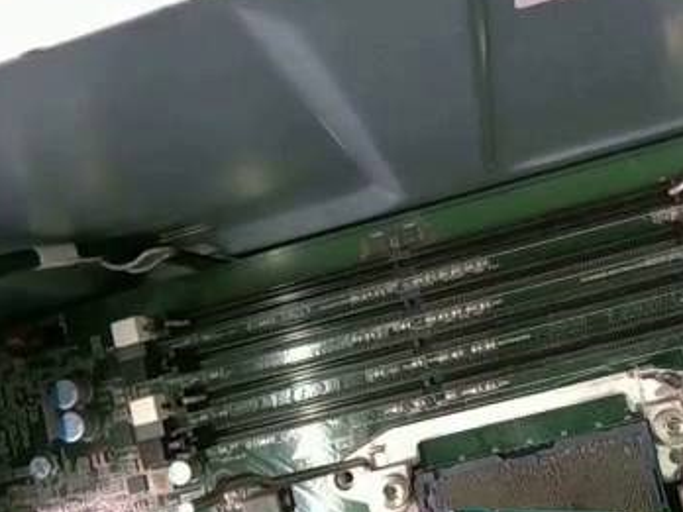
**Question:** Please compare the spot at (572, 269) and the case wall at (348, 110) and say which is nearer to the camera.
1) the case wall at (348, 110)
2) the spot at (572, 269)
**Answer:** 1) the case wall at (348, 110)

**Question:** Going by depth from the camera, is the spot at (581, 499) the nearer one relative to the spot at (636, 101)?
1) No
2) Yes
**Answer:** 1) No

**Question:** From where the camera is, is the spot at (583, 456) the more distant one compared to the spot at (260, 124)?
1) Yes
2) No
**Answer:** 1) Yes

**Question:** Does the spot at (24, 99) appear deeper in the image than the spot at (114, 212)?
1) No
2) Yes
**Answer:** 1) No

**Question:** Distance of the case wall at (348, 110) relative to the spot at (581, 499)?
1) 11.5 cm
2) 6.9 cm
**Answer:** 1) 11.5 cm

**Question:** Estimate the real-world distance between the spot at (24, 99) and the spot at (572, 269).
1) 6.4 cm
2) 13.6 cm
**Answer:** 2) 13.6 cm

